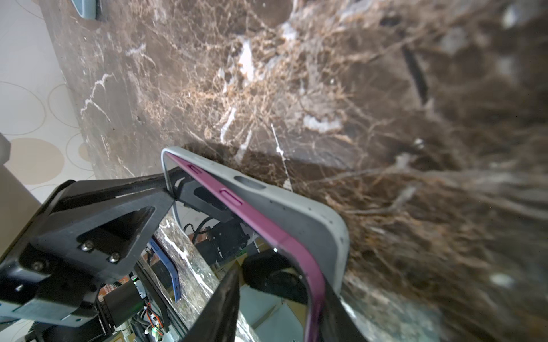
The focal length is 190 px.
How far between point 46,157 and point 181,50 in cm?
61.0

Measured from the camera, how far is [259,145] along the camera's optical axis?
0.098m

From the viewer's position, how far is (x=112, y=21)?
0.176 metres

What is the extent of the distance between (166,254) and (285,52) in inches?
11.09

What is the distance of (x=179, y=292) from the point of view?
26.7 cm

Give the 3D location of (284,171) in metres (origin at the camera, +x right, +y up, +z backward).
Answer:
(0.005, -0.001, -0.093)

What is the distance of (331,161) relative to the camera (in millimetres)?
76

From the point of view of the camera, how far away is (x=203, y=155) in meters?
0.135

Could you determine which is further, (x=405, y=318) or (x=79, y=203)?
(x=79, y=203)

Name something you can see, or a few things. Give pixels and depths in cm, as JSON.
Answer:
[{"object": "case", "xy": [296, 207], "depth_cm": 8.4}]

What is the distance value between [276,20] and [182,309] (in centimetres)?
35.8

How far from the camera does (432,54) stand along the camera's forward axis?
0.051m

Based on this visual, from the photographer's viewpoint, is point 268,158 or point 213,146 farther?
point 213,146

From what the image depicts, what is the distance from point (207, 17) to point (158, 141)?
0.396 ft

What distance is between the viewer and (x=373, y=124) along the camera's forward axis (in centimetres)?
6.4

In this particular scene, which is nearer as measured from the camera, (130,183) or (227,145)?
(227,145)

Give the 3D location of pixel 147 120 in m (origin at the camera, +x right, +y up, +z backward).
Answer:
(-0.120, 0.044, -0.183)

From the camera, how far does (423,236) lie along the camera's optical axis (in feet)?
0.206
